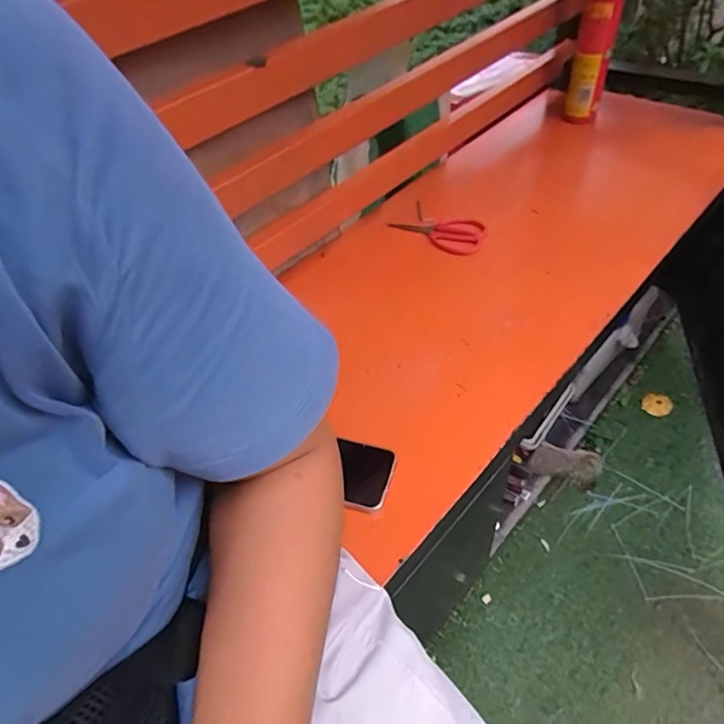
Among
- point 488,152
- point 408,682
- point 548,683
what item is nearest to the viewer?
point 408,682

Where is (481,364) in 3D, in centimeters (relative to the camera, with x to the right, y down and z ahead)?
(15.5, 0.3, 66.1)

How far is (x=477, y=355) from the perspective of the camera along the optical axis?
67.2cm

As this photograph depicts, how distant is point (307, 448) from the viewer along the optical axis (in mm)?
302

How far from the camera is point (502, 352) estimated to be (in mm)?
668

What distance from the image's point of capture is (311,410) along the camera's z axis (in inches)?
10.32

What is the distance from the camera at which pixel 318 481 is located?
11.52 inches

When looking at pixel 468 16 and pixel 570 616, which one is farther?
pixel 468 16

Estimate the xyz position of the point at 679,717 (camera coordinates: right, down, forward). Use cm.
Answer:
(48.4, 54.2, 77.6)

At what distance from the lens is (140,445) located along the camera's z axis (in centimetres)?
21.3

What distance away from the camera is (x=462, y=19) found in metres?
2.159

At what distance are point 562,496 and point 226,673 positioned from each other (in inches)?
35.67

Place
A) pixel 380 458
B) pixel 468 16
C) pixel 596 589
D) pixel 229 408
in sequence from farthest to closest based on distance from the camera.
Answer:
pixel 468 16
pixel 596 589
pixel 380 458
pixel 229 408

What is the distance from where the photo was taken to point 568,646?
85.6 cm

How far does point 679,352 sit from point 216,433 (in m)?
1.239

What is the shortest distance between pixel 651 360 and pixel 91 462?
1.255 meters

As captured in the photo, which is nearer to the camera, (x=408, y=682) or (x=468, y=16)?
(x=408, y=682)

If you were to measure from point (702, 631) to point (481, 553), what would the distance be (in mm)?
370

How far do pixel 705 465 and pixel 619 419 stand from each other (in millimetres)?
174

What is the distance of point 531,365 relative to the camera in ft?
2.114

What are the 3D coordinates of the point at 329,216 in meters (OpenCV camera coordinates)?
(-0.054, -0.241, 0.844)

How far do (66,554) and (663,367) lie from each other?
1.265 meters

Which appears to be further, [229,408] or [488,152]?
[488,152]
